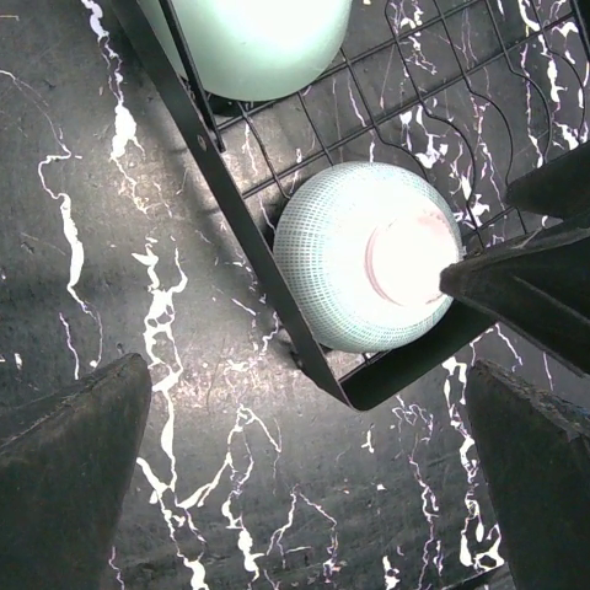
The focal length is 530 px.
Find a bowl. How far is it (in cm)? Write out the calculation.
Location: (365, 239)
Edge pixels: (329, 168), (415, 340)
Apparent size = sqrt((415 - 329)**2 + (340 - 168)**2) = 192 px
Real size ~ 10.1 cm
Distance = focal length * real size / apparent size = 530 * 10.1 / 192 = 27.9 cm
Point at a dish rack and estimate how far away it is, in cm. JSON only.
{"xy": [430, 64], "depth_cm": 34.6}
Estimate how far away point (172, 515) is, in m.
0.316
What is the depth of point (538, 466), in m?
0.101
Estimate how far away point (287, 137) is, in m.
0.317
